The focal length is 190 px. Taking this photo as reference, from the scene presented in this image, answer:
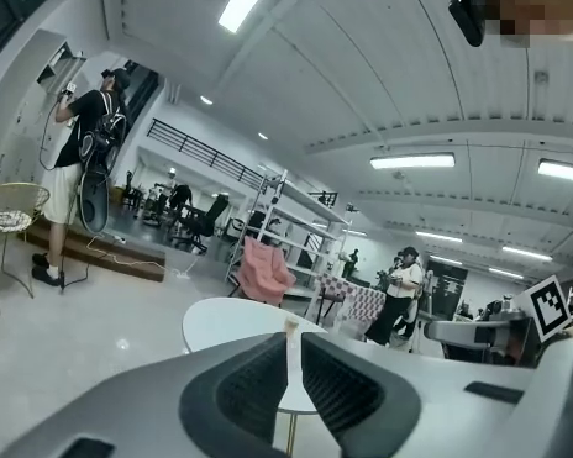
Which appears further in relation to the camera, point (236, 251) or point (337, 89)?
point (236, 251)

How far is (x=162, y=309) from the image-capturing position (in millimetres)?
1453

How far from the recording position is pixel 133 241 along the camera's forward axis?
7.060 ft

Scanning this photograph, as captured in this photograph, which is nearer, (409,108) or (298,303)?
(409,108)

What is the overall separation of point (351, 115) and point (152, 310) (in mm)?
3220

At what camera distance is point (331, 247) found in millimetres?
3980

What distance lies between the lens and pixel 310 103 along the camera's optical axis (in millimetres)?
2370

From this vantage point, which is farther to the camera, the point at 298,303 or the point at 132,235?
the point at 298,303

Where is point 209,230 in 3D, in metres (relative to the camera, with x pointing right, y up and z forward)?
(-1.290, -0.011, 3.001)

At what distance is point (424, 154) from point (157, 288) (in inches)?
138.24

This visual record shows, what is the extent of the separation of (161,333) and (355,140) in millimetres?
3317

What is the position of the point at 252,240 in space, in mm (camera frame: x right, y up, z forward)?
(-465, -150, 2521)

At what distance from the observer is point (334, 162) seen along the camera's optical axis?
12.117ft

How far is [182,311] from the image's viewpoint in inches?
62.10

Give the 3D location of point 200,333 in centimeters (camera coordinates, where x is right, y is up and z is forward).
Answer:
(-20.4, -24.4, 37.8)

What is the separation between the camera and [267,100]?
2.605 meters

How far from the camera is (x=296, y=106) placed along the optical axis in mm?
2537

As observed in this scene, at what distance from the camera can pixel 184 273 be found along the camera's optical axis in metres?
2.515

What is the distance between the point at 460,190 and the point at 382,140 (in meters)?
1.853

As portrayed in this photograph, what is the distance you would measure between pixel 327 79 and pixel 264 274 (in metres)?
2.555

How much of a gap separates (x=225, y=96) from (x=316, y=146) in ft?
5.930
